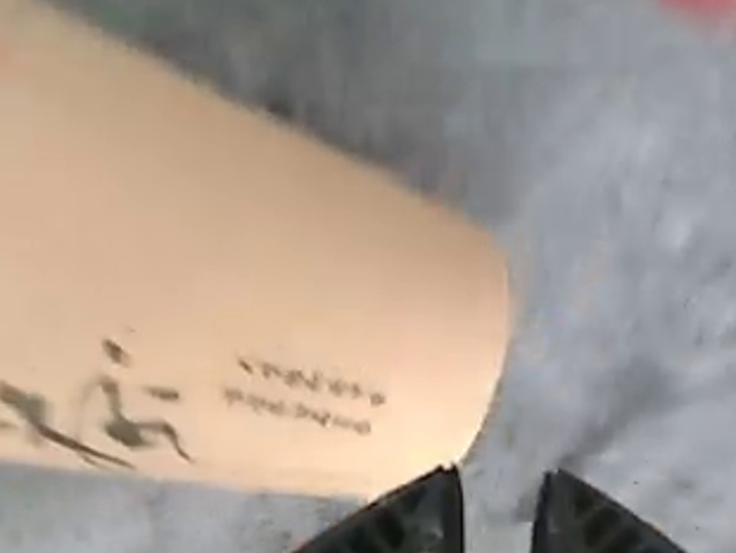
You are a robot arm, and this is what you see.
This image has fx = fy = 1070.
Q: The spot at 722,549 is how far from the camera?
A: I'd say 23.5 cm.
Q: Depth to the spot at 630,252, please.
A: Roughly 22.0 cm.
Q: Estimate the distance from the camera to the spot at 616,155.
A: Its depth is about 21.6 cm.
